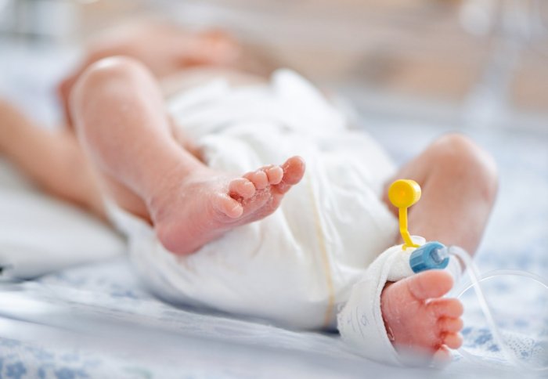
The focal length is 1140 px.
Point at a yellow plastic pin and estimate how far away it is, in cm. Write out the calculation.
Position in the image: (402, 203)
Endpoints: (403, 179), (406, 247)
Apparent size = √((406 − 403)² + (247 − 179)²) = 68 px
Actual size ≈ 2.9 cm
Distance from the camera = focal length × actual size ÷ apparent size = 1140 × 2.9 ÷ 68 = 48.6 cm
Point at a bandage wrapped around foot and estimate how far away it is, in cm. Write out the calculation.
Position in the image: (369, 305)
Endpoints: (356, 351), (412, 237)
Apparent size = √((412 − 356)² + (351 − 237)²) = 127 px
Actual size ≈ 5.3 cm
Distance from the camera = focal length × actual size ÷ apparent size = 1140 × 5.3 ÷ 127 = 47.6 cm
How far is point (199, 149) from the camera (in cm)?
57.8
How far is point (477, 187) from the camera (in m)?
0.524
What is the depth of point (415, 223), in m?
0.502
